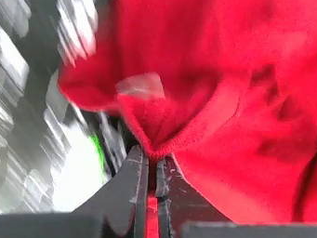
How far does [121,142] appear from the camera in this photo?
301mm

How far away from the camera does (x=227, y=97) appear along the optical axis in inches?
10.68

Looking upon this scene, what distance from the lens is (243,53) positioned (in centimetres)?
28.6

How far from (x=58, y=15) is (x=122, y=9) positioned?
0.05 m

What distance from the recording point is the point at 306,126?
309 millimetres

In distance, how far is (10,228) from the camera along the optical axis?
35mm

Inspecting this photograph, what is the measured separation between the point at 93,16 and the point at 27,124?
9.8 cm

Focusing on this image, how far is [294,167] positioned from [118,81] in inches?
6.59

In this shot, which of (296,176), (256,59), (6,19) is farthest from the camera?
(296,176)

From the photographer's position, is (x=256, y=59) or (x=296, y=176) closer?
(x=256, y=59)

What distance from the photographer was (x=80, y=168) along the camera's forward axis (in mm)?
292

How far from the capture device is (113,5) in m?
0.29

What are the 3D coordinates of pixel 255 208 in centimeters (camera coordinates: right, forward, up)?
(8.2, 30.8, -7.6)

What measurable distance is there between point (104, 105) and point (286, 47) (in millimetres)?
155

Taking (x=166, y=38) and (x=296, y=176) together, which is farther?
(x=296, y=176)

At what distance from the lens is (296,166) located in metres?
0.31

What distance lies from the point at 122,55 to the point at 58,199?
0.408 feet

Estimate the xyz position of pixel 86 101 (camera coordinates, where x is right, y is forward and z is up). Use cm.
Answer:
(-5.4, 27.5, 1.4)

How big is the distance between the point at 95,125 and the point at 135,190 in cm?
20.1

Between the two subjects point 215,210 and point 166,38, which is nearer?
point 215,210

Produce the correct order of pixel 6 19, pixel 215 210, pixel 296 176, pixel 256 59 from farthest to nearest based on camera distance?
pixel 296 176, pixel 256 59, pixel 6 19, pixel 215 210

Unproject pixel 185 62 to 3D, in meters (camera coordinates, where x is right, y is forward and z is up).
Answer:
(0.021, 0.282, 0.044)

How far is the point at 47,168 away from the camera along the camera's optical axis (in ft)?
0.93
